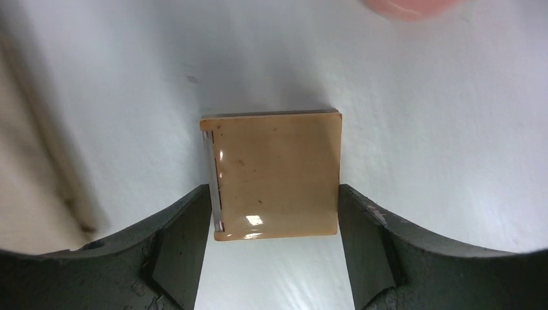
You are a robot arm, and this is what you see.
The point at <205, 260> appears at a camera distance of 16 cm.
The point at <487, 126> lies at a distance from the point at <521, 91> of about 2 cm.
Looking through the camera, the point at <81, 292> is about 5 cm away.
From where the picture was taken, the point at <129, 108> is about 13 cm away.
